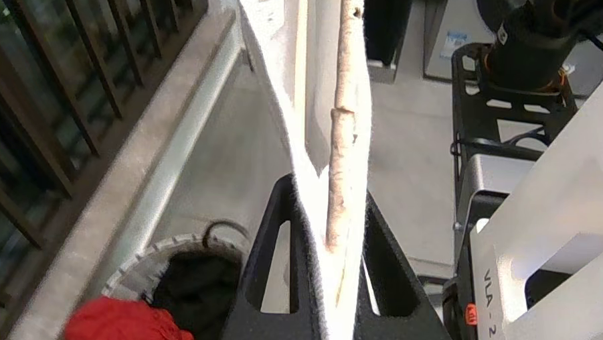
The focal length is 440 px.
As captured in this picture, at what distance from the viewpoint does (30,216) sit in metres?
0.875

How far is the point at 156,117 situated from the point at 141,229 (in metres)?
0.301

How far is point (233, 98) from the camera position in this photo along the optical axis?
5.285 ft

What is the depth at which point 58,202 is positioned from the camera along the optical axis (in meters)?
0.902

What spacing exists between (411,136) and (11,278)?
120.0 centimetres

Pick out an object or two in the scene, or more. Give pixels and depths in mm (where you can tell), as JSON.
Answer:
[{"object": "laundry basket", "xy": [145, 257], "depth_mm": 817}, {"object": "wooden stick", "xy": [342, 123]}]

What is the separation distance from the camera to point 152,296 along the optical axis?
0.783 metres

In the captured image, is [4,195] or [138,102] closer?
[4,195]

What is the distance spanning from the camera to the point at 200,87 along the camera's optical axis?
1.294 meters

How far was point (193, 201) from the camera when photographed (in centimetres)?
130.0

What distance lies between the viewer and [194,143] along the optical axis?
4.378ft

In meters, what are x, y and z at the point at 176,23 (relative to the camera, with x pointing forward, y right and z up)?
(1.296, -0.370, 0.429)

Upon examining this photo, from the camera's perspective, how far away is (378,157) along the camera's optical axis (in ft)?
4.697

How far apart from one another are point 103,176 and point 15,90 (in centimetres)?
30.0

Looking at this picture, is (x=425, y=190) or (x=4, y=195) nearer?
(x=4, y=195)

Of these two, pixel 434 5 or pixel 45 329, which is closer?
pixel 45 329

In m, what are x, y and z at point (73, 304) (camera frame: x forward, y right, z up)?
(0.804, -0.442, -0.260)

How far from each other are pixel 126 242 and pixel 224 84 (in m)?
0.703
